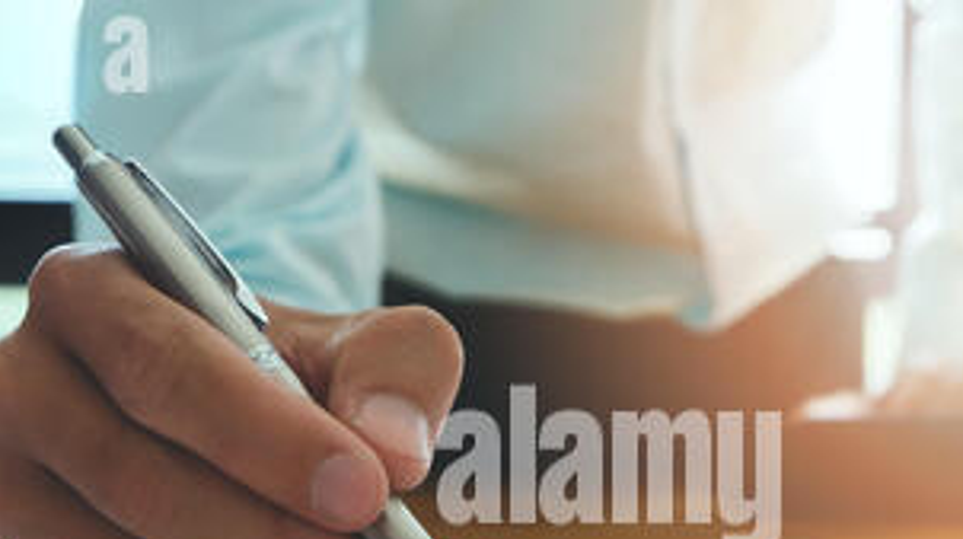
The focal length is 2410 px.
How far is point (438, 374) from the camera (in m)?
0.452
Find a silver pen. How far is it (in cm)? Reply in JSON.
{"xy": [247, 330], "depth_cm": 44.4}
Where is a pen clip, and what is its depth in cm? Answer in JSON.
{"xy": [199, 243], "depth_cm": 45.6}
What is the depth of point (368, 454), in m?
0.418
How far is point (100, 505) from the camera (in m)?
0.452
